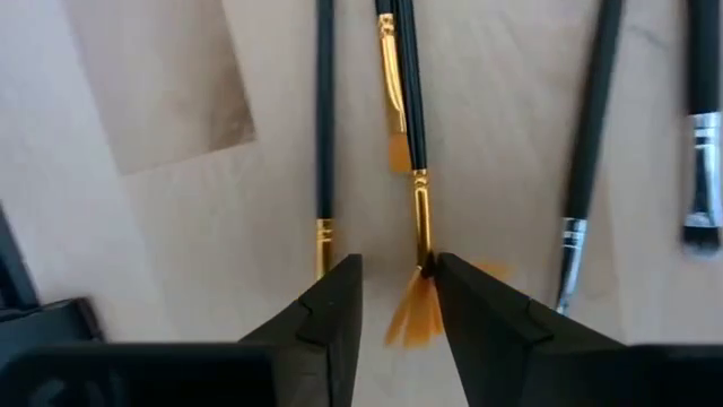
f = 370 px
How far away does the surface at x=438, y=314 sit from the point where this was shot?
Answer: 11.3 cm.
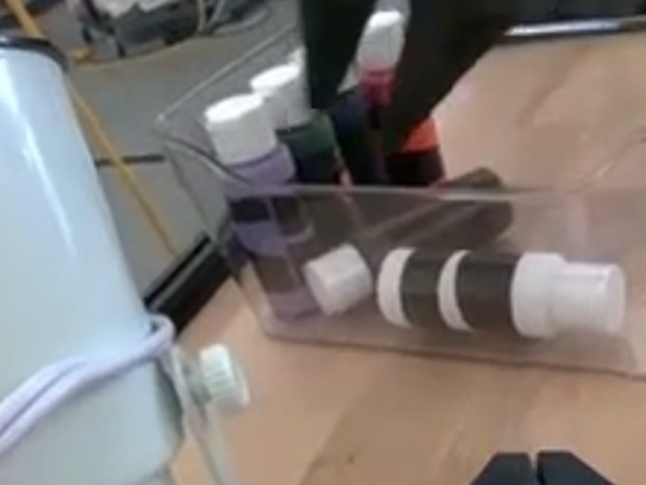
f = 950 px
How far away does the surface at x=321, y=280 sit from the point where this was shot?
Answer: 40.4 cm.
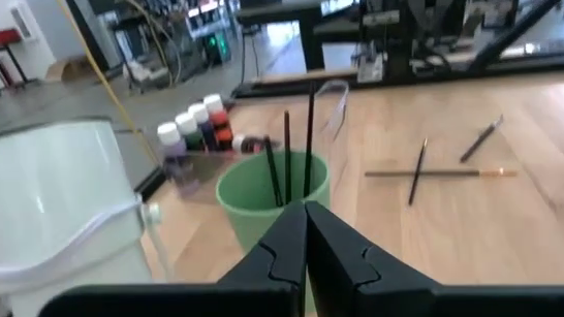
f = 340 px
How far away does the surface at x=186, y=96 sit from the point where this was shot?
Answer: 377.4 cm.
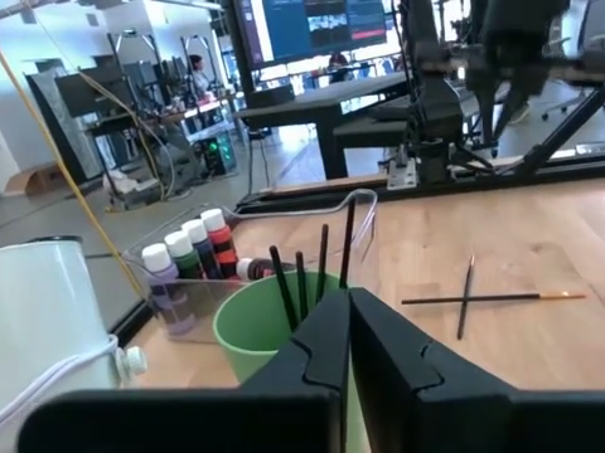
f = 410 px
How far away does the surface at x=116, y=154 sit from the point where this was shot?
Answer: 461.9 cm.
